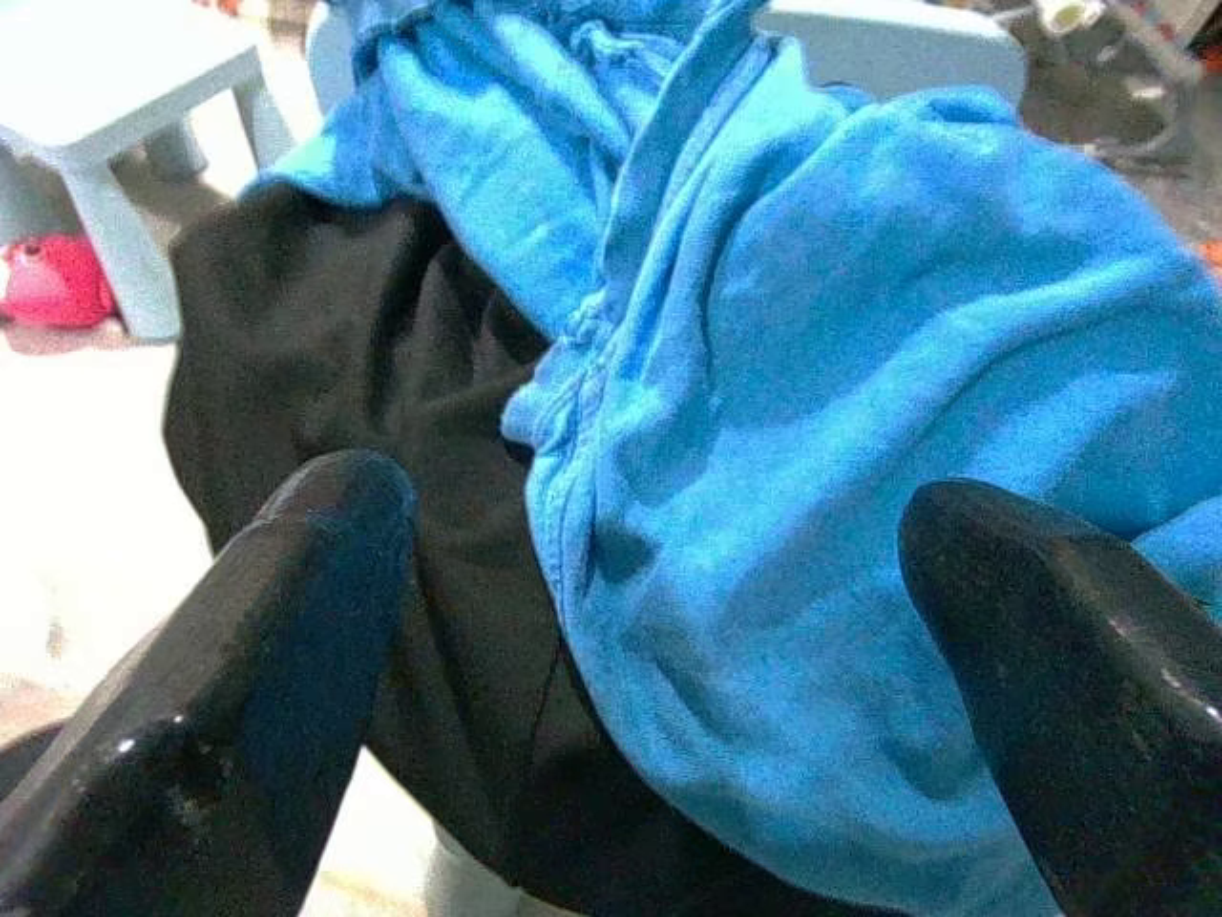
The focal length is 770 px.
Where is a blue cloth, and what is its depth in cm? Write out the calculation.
Pixel: (816, 304)
Edges: (586, 679), (896, 100)
Apparent span = sqrt((896 - 586)^2 + (679 - 100)^2) = 657 px
Actual span: about 13.7 cm
Depth = focal length * actual span / apparent span = 770 * 13.7 / 657 = 16.1 cm
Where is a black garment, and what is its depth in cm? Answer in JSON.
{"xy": [340, 329], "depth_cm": 23.6}
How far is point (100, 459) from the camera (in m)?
0.87
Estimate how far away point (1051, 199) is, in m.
0.15
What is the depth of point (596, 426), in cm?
17.7
